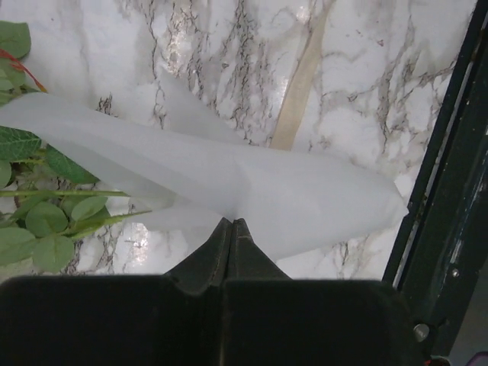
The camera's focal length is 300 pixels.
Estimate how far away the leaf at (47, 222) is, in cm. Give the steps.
True size ≈ 3.0 cm
Opposite edges: (33, 208), (57, 232)
Size in the image = √((57 - 33)² + (232 - 208)²) = 34 px
Depth = focal length · true size / size in the image = 300 · 3.0 / 34 = 26.5 cm
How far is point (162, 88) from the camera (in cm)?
29.9
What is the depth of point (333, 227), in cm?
32.4
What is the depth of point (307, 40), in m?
0.321
